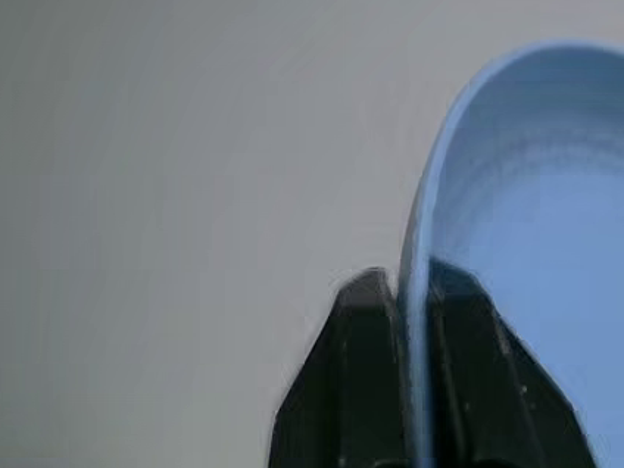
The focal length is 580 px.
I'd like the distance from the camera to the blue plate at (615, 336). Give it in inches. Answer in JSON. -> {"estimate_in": 5.4}
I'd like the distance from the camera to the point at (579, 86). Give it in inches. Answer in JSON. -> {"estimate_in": 5.8}
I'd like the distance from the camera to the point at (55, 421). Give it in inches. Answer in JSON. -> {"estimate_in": 34.9}
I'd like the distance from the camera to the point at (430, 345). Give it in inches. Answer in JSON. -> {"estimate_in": 2.9}
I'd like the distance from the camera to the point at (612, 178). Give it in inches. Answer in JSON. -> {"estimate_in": 6.2}
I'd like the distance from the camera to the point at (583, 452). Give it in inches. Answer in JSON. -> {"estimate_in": 2.4}
